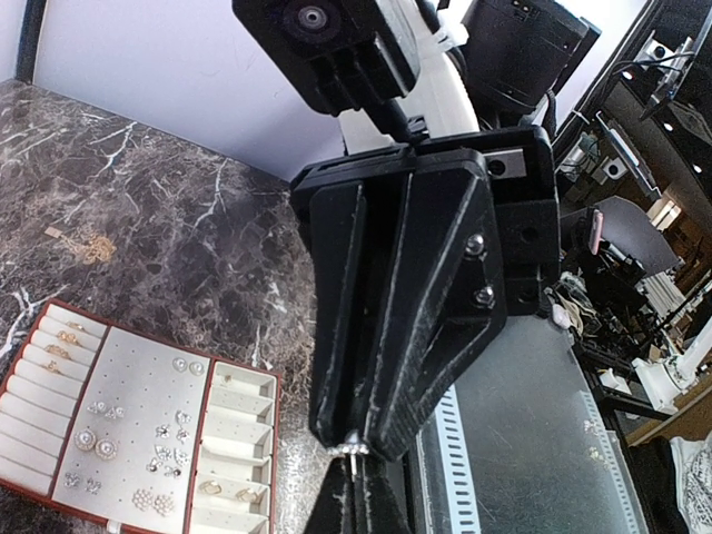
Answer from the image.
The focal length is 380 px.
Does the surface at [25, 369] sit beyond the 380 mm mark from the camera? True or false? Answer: false
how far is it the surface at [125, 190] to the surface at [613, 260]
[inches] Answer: The distance is about 154.4 in.
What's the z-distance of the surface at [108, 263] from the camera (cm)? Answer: Looks like 33.1 cm.
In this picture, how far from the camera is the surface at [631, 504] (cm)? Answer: Around 41.7 cm.
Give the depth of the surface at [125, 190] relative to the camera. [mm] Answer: About 412 mm.
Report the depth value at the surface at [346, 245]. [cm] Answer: I'd estimate 10.9 cm.
